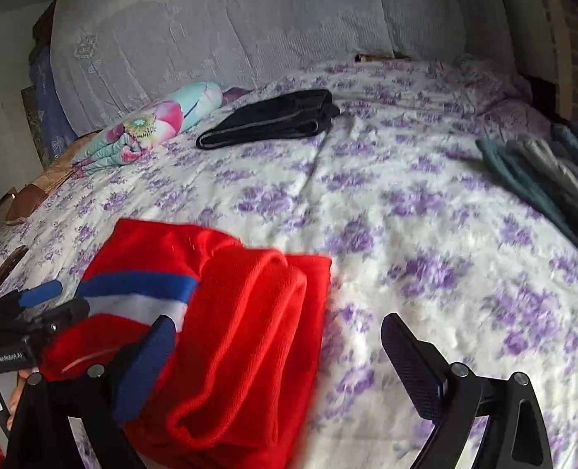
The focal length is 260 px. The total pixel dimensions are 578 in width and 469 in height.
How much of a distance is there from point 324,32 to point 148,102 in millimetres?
748

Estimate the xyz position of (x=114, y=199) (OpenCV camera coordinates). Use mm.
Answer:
(-332, -70, 401)

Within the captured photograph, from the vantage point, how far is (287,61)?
667 millimetres

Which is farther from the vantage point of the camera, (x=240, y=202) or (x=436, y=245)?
(x=240, y=202)

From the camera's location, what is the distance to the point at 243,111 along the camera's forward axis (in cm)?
55.8

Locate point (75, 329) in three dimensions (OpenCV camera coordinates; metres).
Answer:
(-0.156, 0.068, 0.128)

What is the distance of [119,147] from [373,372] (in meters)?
0.705

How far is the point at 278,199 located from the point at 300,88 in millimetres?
505

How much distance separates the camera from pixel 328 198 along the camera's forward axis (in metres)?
0.263

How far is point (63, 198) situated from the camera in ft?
1.646

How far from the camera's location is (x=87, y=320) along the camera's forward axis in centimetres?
13.4

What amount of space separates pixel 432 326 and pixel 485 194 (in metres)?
0.191

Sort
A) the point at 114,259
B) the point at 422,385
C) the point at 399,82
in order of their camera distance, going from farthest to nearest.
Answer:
1. the point at 399,82
2. the point at 114,259
3. the point at 422,385

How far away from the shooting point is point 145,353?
7.4 centimetres

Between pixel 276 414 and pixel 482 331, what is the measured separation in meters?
0.129

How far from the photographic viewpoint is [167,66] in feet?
2.416

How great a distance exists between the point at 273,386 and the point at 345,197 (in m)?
0.203

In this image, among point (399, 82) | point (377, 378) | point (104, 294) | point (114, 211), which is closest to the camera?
point (377, 378)

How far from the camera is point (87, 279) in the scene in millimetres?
169

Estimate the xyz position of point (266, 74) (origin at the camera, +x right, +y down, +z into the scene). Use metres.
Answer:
(-0.070, -0.532, 0.724)

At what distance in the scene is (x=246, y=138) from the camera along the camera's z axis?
458mm

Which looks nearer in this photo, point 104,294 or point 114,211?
point 104,294

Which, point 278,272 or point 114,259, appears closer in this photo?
point 278,272
